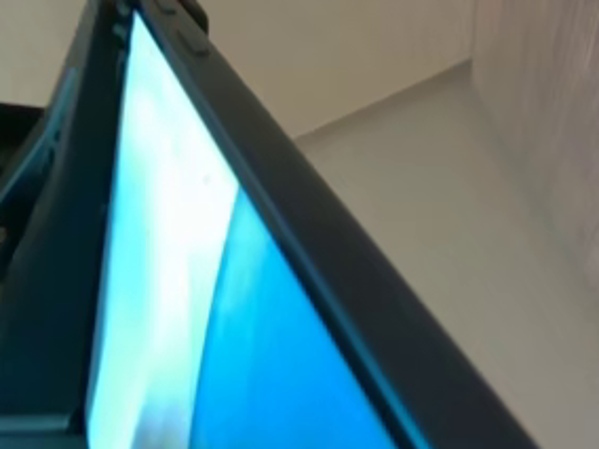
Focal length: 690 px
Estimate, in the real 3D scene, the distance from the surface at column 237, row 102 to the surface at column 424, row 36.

Roughly 31.7 inches.

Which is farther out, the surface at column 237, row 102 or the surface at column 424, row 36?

That would be the surface at column 424, row 36.

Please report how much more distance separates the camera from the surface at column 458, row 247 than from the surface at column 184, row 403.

About 33.4 inches.

